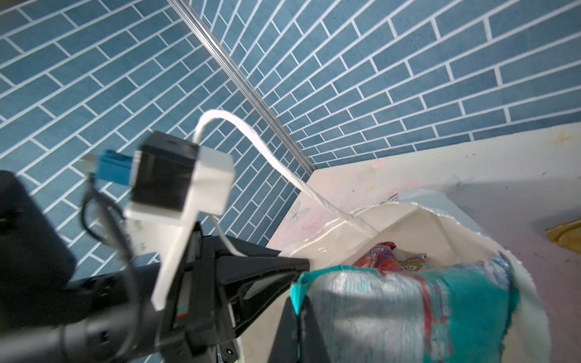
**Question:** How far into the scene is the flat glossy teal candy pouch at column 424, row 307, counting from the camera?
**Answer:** Around 9.6 cm.

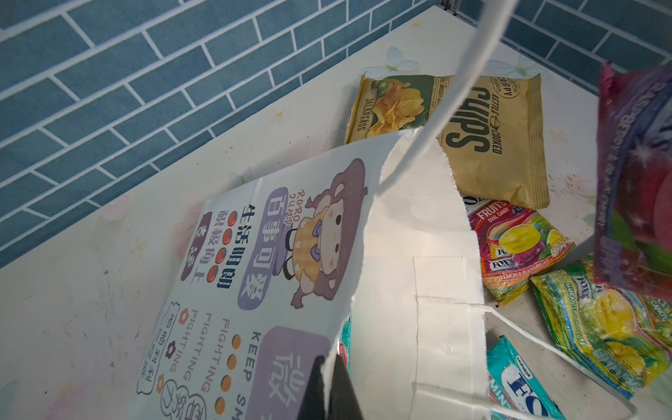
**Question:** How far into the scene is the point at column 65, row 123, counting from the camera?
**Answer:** Around 33.7 cm.

